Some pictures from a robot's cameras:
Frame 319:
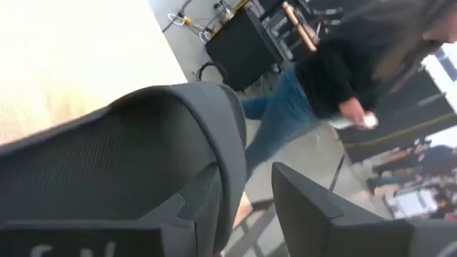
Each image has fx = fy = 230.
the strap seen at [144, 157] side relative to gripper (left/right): Left
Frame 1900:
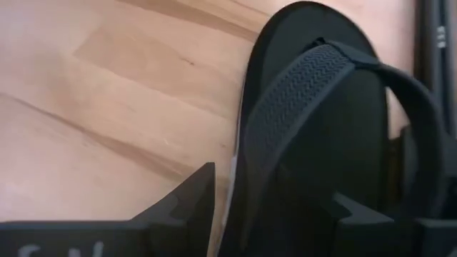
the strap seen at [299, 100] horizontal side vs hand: Right
